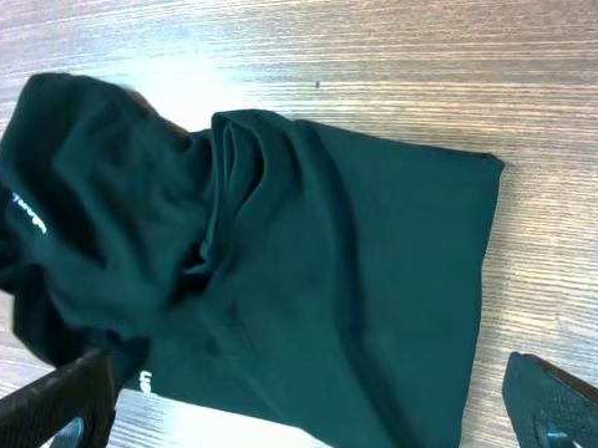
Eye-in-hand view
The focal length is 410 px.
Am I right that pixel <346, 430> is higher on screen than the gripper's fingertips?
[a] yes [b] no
b
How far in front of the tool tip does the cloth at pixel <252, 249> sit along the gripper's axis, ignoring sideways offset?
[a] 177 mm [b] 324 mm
a
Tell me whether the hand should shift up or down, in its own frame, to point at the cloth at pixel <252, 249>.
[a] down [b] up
a
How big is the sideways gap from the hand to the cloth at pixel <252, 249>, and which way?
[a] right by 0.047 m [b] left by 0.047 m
b
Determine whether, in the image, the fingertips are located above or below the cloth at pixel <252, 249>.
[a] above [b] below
b
